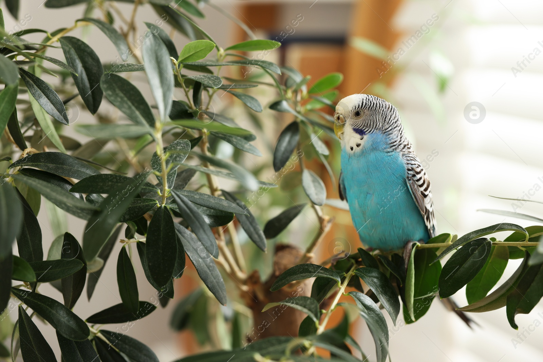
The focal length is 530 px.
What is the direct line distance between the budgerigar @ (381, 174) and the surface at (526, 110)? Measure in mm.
209 mm
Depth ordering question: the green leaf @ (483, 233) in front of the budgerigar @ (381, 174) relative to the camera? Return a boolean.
true
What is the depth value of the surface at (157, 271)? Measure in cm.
25.6 cm
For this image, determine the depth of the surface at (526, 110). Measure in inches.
18.7 in
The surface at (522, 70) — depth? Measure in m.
0.475 m
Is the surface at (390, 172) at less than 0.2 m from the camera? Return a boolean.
false
